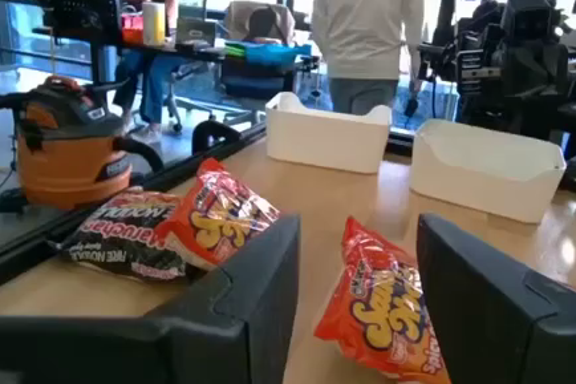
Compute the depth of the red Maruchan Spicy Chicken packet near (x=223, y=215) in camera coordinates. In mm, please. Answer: 362mm
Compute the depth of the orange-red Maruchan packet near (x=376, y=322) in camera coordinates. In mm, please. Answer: 282mm
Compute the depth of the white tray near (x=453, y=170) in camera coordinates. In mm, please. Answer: 572mm
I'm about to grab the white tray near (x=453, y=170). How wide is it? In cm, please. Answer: 17.9cm
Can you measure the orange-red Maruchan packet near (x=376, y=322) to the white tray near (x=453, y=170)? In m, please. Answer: 0.335m
